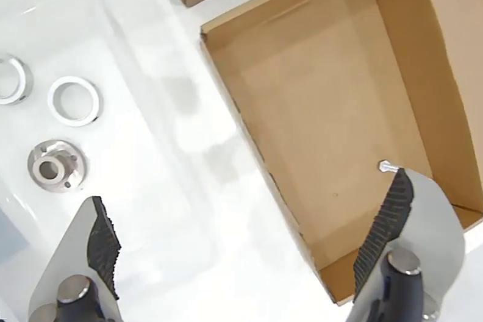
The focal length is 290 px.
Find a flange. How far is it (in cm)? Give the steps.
Position in the image: (58, 168)
Edge pixels: (57, 139), (57, 192)
Size in pixels = 192 - 139 = 53 px
True size: about 5.5 cm
Distance = focal length * true size / size in pixels = 290 * 5.5 / 53 = 30.1 cm
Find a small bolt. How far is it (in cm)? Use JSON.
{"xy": [386, 168], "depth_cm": 36.0}
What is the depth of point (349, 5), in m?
0.316
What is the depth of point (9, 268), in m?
0.277
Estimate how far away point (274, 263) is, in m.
0.382
